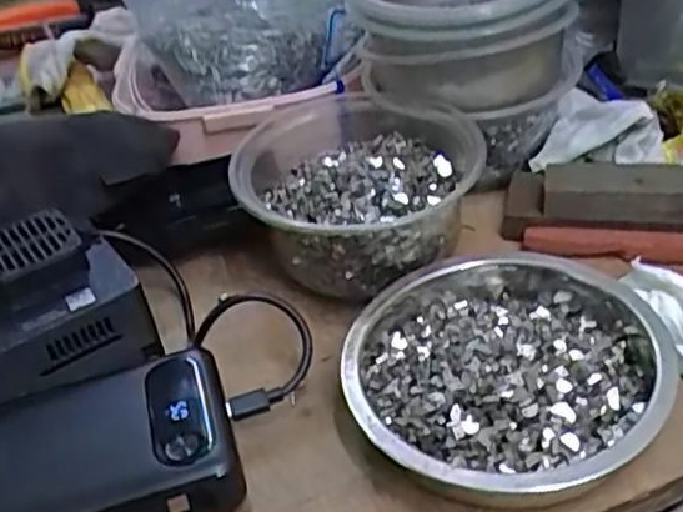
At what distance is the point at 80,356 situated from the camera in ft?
1.149

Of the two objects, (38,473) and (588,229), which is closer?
(38,473)

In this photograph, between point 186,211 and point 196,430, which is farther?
point 186,211

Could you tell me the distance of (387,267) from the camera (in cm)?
35.9

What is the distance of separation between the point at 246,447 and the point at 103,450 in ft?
0.182

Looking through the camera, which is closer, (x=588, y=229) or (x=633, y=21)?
(x=588, y=229)

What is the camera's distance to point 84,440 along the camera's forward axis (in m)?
0.309

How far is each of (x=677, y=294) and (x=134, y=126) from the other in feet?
0.956

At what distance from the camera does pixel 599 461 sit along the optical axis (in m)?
0.266

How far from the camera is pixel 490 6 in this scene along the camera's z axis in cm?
36.8

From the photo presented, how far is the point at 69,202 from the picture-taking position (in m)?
0.419

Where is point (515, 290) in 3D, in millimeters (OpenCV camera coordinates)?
(78, 15, 364)

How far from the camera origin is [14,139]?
16.50 inches

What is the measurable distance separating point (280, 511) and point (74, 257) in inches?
5.70

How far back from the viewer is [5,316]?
34.9 centimetres

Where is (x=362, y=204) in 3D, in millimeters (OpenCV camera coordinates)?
(9, -22, 349)

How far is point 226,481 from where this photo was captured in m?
0.293

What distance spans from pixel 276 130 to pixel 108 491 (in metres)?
0.200

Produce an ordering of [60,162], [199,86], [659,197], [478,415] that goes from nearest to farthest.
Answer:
[478,415]
[659,197]
[60,162]
[199,86]

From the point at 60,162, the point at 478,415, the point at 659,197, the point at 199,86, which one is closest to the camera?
the point at 478,415

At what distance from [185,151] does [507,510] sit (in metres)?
0.257

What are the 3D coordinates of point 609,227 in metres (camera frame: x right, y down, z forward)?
(0.129, -0.013, 0.388)

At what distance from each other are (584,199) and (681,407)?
0.113 m
